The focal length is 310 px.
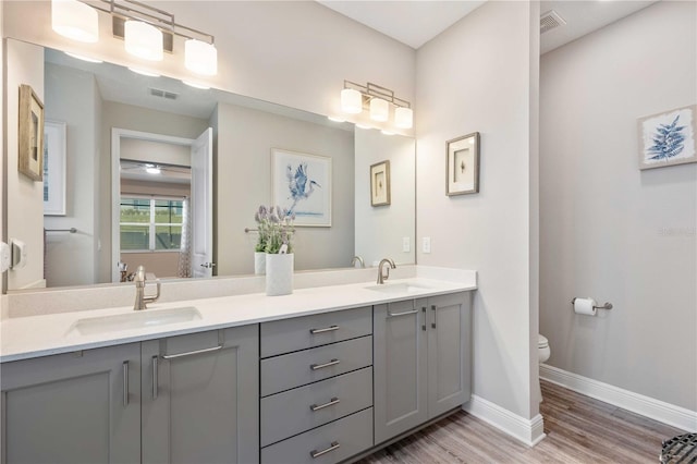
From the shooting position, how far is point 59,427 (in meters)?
1.00

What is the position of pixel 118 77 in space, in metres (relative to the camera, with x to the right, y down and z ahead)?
(-1.12, -0.75, 1.53)

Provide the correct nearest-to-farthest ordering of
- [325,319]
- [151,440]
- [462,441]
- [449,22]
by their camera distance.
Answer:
[151,440] → [325,319] → [462,441] → [449,22]

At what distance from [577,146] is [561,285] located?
3.67 ft

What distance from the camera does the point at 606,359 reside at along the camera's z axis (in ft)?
7.55

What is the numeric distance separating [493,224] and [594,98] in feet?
4.50

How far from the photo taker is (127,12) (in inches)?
59.6

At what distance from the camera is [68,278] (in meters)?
1.41

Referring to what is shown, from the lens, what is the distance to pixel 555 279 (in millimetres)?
2594

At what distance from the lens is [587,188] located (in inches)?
95.0

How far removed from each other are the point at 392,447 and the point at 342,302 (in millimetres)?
949

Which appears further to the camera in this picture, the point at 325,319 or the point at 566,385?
the point at 566,385

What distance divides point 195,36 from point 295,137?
0.75 metres

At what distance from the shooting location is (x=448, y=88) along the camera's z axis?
236 cm

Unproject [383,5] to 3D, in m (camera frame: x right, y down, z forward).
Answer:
(0.24, -1.53, 2.13)

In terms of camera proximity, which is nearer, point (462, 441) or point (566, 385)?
point (462, 441)

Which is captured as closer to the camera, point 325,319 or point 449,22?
point 325,319

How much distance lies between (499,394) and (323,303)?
4.45 ft

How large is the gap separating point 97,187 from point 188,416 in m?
1.11

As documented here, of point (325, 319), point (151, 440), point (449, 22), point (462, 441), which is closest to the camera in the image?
point (151, 440)

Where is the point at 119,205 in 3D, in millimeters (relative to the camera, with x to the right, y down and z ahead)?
(-1120, -130, 1535)

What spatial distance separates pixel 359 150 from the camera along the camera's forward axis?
237 centimetres

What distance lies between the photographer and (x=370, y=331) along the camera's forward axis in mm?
1658
